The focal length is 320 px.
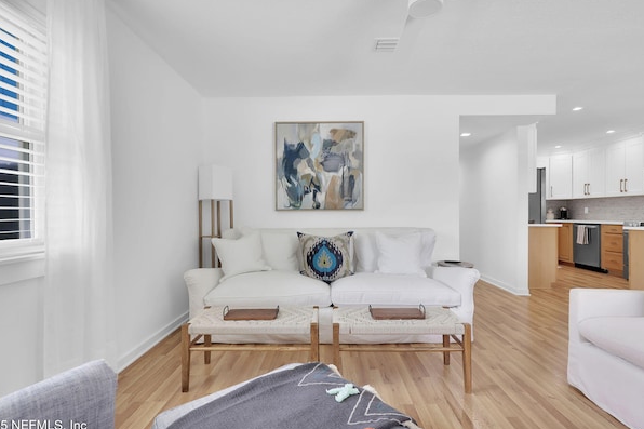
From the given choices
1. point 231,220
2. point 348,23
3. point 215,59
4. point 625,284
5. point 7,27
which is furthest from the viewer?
point 625,284

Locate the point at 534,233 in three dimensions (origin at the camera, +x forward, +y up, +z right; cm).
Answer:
(476, -29, 313)

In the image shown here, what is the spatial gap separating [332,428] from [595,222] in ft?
25.4

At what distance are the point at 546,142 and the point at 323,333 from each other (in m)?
6.08

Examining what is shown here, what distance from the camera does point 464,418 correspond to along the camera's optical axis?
167 cm

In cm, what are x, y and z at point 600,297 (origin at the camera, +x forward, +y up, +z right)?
(193, -50, 165)

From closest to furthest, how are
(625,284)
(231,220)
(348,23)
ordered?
(348,23) < (231,220) < (625,284)

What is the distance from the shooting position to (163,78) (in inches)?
111

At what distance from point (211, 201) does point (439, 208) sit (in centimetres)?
269

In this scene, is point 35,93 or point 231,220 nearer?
point 35,93

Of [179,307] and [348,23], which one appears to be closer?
[348,23]

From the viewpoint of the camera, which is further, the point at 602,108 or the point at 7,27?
the point at 602,108

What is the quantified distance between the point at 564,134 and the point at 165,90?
20.8ft

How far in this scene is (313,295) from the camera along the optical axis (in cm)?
262

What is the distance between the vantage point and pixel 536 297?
4201mm

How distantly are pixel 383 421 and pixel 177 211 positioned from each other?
2.75m

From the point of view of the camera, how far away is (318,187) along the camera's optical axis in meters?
3.72

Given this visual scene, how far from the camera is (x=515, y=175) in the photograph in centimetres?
431

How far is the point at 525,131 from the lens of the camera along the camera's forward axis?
4319 millimetres

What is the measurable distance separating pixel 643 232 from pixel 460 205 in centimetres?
237

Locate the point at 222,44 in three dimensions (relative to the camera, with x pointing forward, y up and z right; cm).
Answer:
(256, 139, -82)

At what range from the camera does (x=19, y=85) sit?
5.21ft

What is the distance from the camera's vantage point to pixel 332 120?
374 cm
